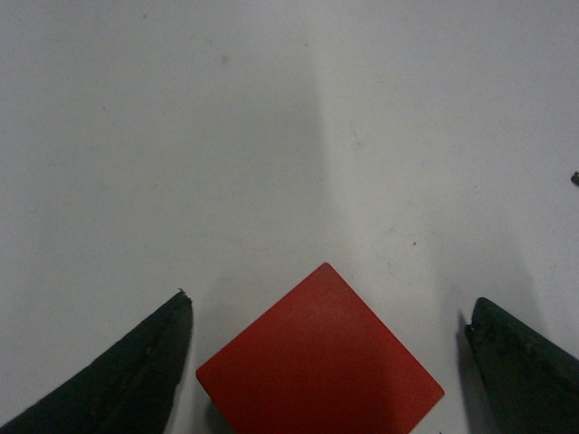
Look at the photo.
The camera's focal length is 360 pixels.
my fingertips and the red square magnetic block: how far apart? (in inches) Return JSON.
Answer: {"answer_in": 1.0}
